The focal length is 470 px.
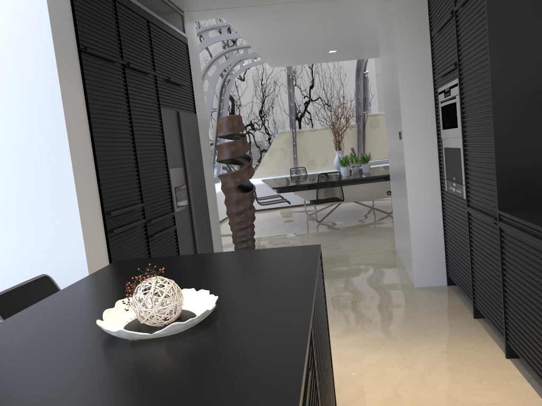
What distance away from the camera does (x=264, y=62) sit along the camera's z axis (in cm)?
909

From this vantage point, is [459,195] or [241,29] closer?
[459,195]

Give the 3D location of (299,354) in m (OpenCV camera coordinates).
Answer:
(0.06, 0.33, 1.03)

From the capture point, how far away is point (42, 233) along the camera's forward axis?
286 cm

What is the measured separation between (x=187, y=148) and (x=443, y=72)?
252 centimetres

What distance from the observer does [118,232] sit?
10.4ft

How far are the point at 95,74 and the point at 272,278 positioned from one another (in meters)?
2.18

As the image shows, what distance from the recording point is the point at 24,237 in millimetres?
2889

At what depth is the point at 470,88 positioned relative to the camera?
2.87 m

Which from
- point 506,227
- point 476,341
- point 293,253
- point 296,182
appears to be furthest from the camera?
point 296,182

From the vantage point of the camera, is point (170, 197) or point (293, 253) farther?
point (170, 197)

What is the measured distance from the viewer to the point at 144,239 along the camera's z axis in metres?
3.64

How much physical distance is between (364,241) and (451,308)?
273 centimetres

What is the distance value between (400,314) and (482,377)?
1.03m

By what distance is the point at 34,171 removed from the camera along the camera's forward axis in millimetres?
2823

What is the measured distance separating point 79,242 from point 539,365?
2555mm

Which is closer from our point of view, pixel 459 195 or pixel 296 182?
pixel 459 195

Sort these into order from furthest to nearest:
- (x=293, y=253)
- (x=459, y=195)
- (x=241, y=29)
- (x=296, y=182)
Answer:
(x=296, y=182)
(x=241, y=29)
(x=459, y=195)
(x=293, y=253)

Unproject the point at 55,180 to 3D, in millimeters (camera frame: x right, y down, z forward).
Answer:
(-1287, -138, 2808)

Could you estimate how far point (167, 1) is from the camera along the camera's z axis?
4.58 meters

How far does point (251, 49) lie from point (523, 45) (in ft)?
22.8

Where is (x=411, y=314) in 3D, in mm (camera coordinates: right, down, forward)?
(1042, 826, 3482)

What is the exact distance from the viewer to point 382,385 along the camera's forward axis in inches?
99.1
